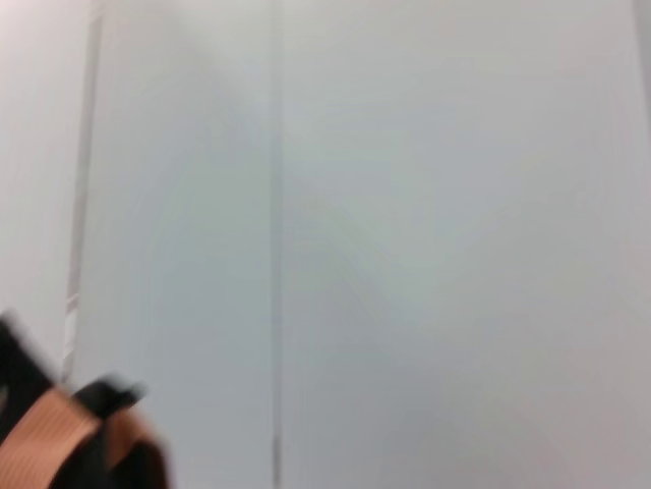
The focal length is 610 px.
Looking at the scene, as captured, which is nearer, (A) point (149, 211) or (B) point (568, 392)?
(B) point (568, 392)

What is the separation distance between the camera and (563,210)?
22.41 inches

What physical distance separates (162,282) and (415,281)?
0.31 m

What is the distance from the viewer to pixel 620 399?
529 mm

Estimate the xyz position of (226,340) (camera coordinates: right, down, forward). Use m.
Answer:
(-0.118, 0.106, 0.686)

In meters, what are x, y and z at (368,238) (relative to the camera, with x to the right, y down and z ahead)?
(0.038, -0.007, 0.643)

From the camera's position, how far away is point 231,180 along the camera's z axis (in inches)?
28.44

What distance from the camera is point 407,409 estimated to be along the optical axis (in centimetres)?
59.5

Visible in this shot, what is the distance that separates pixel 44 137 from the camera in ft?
2.80

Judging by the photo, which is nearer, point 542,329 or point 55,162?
point 542,329

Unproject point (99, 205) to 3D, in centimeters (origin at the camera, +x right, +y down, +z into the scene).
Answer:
(-29.6, -5.1, 78.7)

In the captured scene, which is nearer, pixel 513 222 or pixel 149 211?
pixel 513 222

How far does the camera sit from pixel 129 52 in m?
0.83

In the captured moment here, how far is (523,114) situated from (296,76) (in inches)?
10.36

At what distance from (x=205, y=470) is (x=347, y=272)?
0.843 ft

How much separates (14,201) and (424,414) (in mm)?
619

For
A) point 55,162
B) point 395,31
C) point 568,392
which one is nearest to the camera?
point 568,392

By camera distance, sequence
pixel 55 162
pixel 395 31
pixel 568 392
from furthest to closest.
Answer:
1. pixel 55 162
2. pixel 395 31
3. pixel 568 392

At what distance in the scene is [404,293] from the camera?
24.28 inches

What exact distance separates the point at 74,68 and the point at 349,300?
1.742ft

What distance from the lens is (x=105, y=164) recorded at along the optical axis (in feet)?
2.62

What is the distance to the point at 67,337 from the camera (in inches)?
30.03

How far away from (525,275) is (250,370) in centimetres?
30.3
